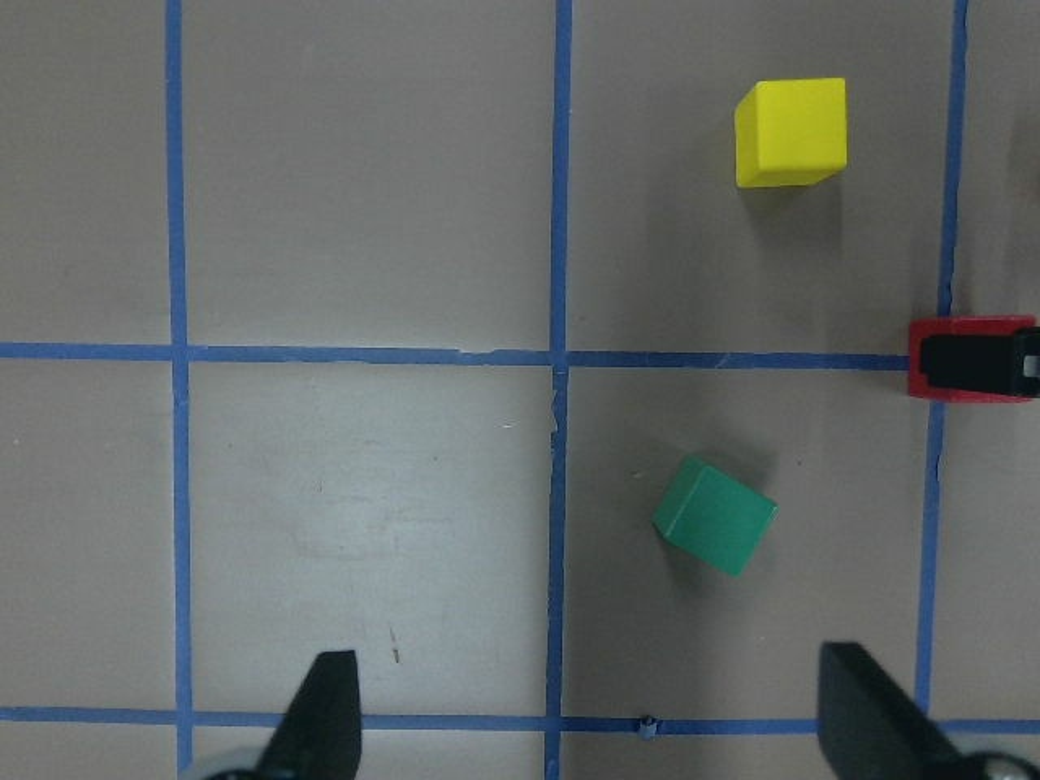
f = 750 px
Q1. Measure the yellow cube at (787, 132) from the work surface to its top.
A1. Its top is 0.049 metres up.

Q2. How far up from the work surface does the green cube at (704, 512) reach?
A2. I'd say 0.052 metres.

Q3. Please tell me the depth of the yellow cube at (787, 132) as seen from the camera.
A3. Depth: 0.416 metres.

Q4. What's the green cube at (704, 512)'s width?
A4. It's about 0.059 metres across.

